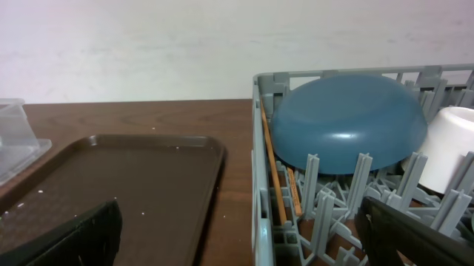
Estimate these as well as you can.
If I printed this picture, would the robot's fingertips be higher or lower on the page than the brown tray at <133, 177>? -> lower
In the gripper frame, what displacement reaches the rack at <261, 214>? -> 1.9 cm to the right, 5.9 cm down, 6.5 cm forward
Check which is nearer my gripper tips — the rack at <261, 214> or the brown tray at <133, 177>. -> rack
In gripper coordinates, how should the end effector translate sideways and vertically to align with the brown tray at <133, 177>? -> 15.9 cm to the left, 14.9 cm down
